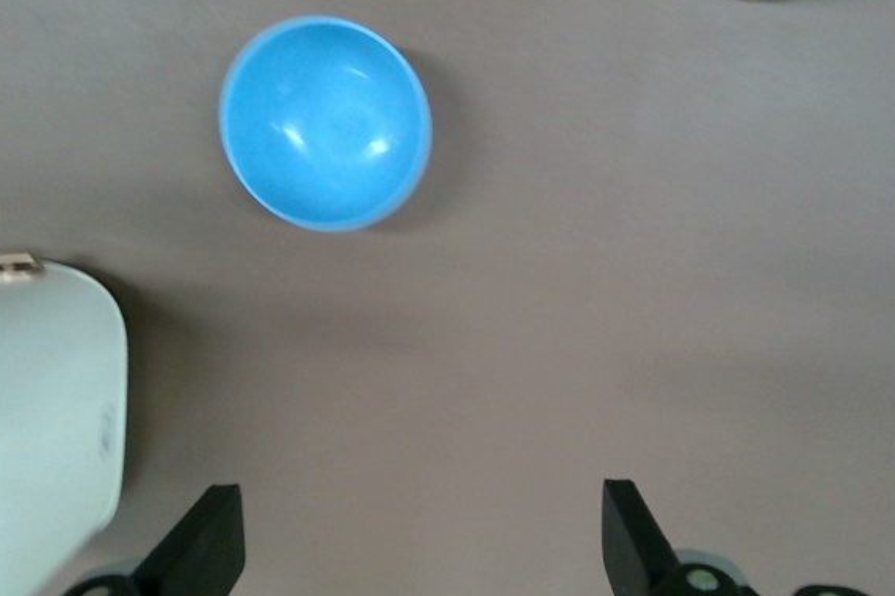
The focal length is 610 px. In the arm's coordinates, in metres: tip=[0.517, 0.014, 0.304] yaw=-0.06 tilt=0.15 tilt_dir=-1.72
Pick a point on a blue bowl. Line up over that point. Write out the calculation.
Blue bowl: at (325, 116)
Where the gripper would land: (455, 248)
Gap right in the picture ≈ -0.091 m
Gap up in the picture ≈ 0.101 m
Picture right, in the arm's axes = (cos(yaw), sin(yaw)) = (cos(-0.06), sin(-0.06)) = (0.998, -0.060)
Picture up, in the arm's axes = (-sin(yaw), cos(yaw)) = (0.060, 0.998)
Move = gap right · picture right + gap up · picture up = -0.091 · (0.998, -0.060) + 0.101 · (0.060, 0.998) = (-0.085, 0.106) m
Goal = tip + move = (0.517, 0.014) + (-0.085, 0.106) = (0.432, 0.120) m
Length of the move = √((-0.085)² + 0.106²) = 0.136 m
Lined up before the move (within 0.02 m)? 0.136 ≥ 0.02, so no
